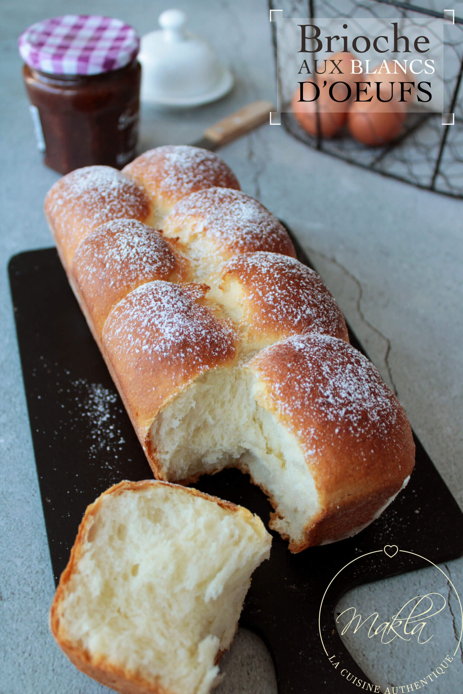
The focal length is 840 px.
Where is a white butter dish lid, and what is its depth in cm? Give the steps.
Location: (180, 65)
Edges: (152, 31), (209, 100)
Size in pixels = sqrt((209 - 152)^2 + (100 - 31)^2) = 89 px
Physical size: about 7.3 cm
Distance = focal length * physical size / size in pixels = 840 * 7.3 / 89 = 68.9 cm
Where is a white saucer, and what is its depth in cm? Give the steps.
Location: (199, 99)
Edges: (144, 103), (232, 84)
Size in pixels = sqrt((232 - 144)^2 + (103 - 84)^2) = 90 px
Physical size: about 7.6 cm
Distance = focal length * physical size / size in pixels = 840 * 7.6 / 90 = 70.9 cm
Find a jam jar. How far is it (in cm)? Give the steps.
Location: (82, 89)
Edges: (73, 15), (92, 163)
Size in pixels = sqrt((92 - 73)^2 + (163 - 15)^2) = 149 px
Physical size: about 10.1 cm
Distance = focal length * physical size / size in pixels = 840 * 10.1 / 149 = 56.9 cm
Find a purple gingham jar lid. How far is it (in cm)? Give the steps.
Location: (79, 45)
Edges: (19, 46), (139, 44)
Size in pixels = sqrt((139 - 19)^2 + (46 - 44)^2) = 120 px
Physical size: about 7.9 cm
Distance = focal length * physical size / size in pixels = 840 * 7.9 / 120 = 55.3 cm
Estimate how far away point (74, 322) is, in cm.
51.6
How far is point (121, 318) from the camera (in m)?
0.435
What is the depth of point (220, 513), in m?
0.396
